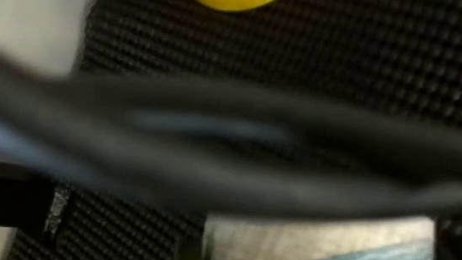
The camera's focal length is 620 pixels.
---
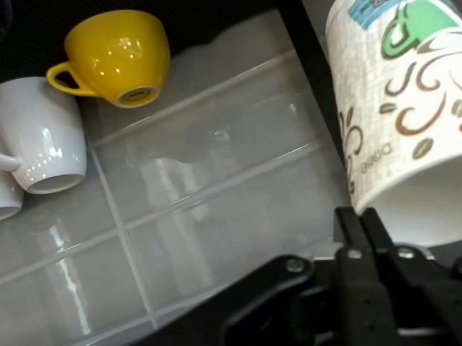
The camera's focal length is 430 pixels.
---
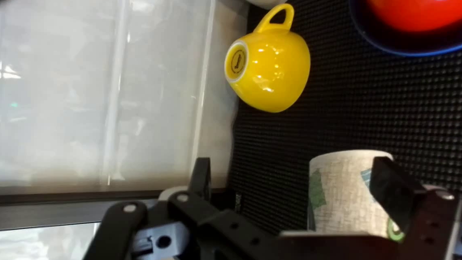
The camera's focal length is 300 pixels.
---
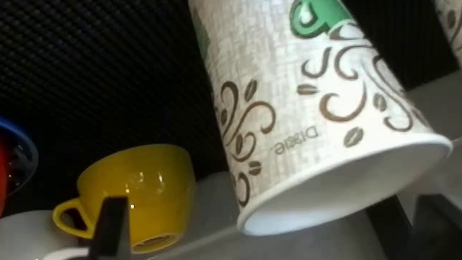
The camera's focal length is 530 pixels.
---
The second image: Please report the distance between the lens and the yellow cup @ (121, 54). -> Roughly 15.4 inches.
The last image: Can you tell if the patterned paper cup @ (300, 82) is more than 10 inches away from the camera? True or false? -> False.
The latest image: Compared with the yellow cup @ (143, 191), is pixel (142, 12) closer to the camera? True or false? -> True.
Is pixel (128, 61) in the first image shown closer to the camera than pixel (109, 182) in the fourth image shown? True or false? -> True.
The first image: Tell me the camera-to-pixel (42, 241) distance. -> Roughly 12.0 inches.
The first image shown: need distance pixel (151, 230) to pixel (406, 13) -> Roughly 5.2 inches.
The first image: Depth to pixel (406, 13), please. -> Roughly 8.2 inches.
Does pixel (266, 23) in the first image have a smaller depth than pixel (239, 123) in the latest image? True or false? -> False.
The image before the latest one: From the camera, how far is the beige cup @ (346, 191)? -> Roughly 7.6 inches.
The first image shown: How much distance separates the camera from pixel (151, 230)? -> Roughly 10.2 inches.
